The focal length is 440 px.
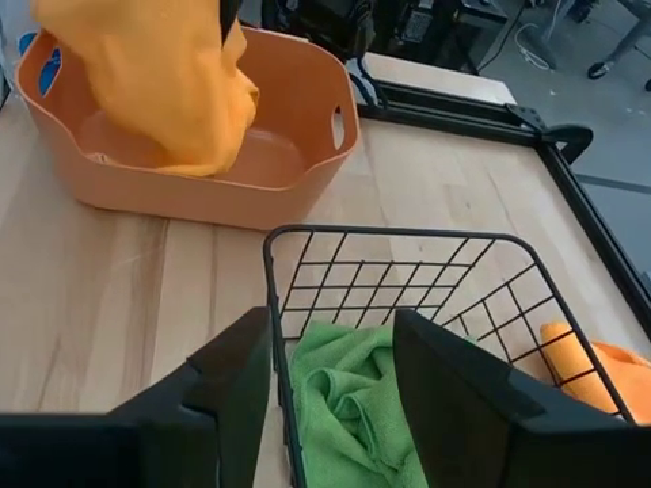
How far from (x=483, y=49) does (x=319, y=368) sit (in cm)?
216.7

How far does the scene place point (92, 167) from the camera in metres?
0.339

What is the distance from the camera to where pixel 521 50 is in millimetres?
3136

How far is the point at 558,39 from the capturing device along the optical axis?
11.307 feet

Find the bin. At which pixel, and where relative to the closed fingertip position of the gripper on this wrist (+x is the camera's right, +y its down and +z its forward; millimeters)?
(304, 136), offset (-27, -142, 393)

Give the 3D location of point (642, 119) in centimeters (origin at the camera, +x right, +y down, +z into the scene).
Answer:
(204.1, -80.3, 298.9)

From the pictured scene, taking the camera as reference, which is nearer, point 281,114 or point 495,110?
point 281,114

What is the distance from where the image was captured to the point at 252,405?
79mm

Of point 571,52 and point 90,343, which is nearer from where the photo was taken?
point 90,343

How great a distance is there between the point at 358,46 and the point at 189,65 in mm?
296

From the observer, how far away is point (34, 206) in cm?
37.6

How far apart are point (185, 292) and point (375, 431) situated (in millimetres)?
191

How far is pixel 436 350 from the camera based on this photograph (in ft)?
0.270

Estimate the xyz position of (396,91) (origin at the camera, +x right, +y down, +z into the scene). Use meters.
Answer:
(0.102, -0.222, 0.648)

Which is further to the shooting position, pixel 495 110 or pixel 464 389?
pixel 495 110

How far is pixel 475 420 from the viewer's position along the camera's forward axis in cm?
6.9

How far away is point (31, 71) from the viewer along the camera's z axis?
327 millimetres

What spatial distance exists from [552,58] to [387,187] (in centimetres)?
325.6
